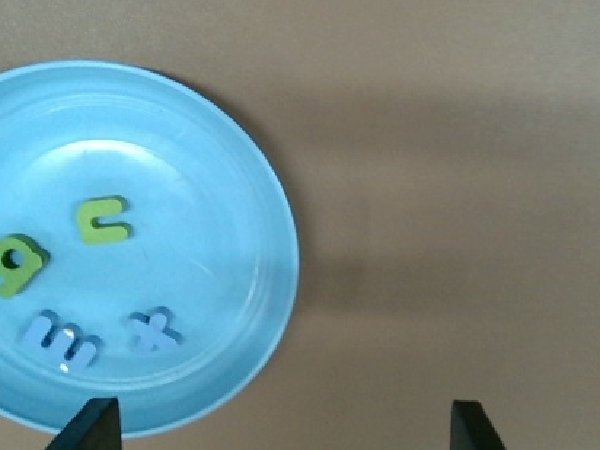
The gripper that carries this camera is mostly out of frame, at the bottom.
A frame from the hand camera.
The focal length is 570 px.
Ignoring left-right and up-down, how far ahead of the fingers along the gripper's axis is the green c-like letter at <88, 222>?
Along the tool axis, the green c-like letter at <88, 222> sits beyond the tool tip by 5.1in.
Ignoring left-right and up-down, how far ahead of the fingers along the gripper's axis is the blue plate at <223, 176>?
Along the tool axis, the blue plate at <223, 176> sits beyond the tool tip by 5.4in.
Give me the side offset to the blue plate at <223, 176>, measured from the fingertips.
To line the gripper up with the blue plate at <223, 176>, it needs to move 1.6in left.
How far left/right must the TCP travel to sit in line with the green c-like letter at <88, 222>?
The lateral offset of the green c-like letter at <88, 222> from the gripper fingertips is 4.3in left.
